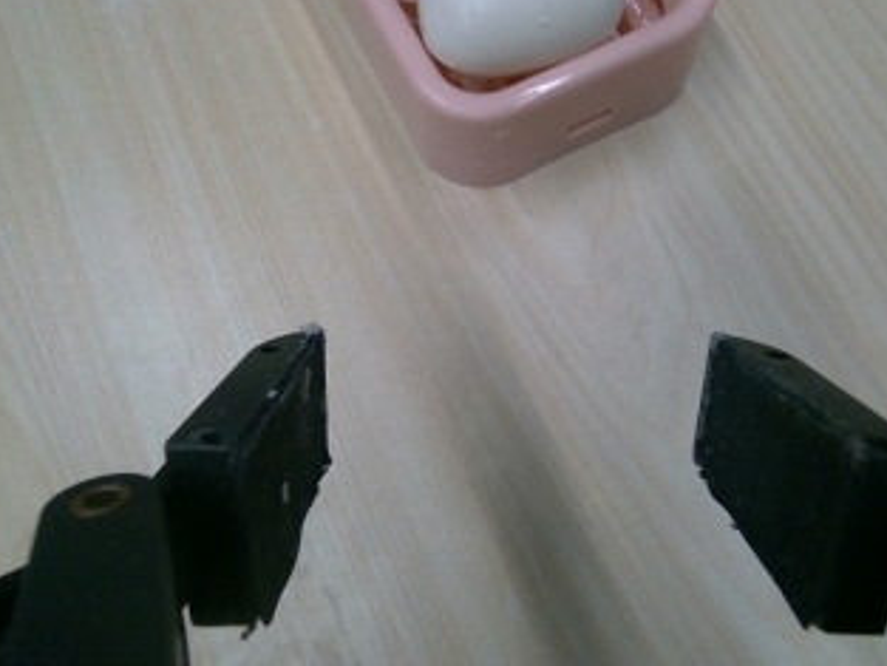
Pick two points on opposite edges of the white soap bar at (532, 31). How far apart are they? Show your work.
Actual span ≈ 4.6 cm
Opposite edges: (423, 31), (610, 31)
Span in the image = 610 - 423 = 187 px
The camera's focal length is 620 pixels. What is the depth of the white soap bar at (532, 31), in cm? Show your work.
Depth = focal length × actual span / span in the image = 620 × 4.6 / 187 = 15.3 cm
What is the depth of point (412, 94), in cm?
15.9
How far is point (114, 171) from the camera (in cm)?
18.7
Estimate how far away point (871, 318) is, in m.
0.166
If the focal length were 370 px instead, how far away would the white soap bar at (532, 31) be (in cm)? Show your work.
Depth = focal length × actual span / span in the image = 370 × 4.6 / 187 = 9.1 cm
